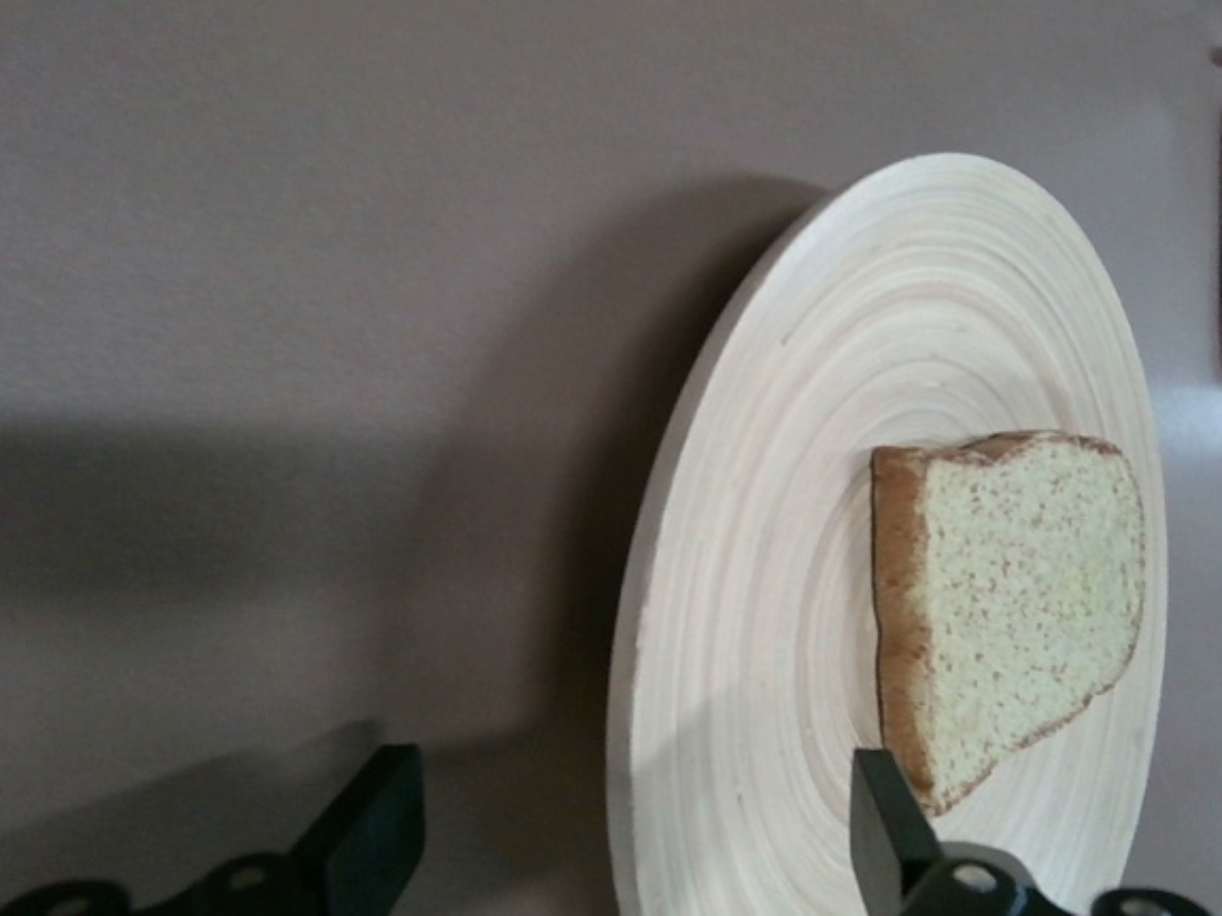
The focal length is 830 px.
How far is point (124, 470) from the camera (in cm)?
13.6
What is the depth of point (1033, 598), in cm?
29.3
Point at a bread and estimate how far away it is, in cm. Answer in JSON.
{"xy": [1008, 536], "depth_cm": 28.1}
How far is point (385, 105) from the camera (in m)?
0.17
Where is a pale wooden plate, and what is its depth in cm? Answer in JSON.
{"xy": [938, 309], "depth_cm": 26.2}
